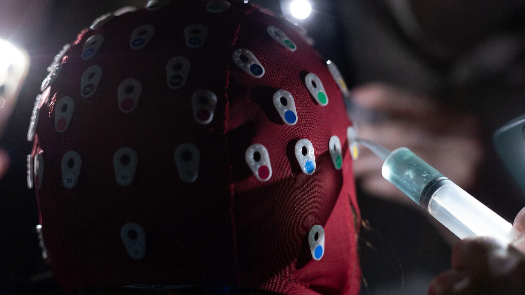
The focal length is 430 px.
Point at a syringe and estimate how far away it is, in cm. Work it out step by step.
Location: (440, 196)
Opposite edges: (355, 138), (510, 242)
Size in pixels = √((510 − 355)² + (242 − 138)²) = 187 px
True size ≈ 8.1 cm
Depth = focal length × true size ÷ size in pixels = 430 × 8.1 ÷ 187 = 18.6 cm
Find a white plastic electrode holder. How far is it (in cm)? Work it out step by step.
Location: (34, 118)
Opposite edges: (29, 140), (39, 94)
Size in pixels = √((39 − 29)² + (140 − 94)²) = 47 px
True size ≈ 2.4 cm
Depth = focal length × true size ÷ size in pixels = 430 × 2.4 ÷ 47 = 22.0 cm
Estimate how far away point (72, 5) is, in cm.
32.5
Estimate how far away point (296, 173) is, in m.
0.190
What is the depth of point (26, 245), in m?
0.291
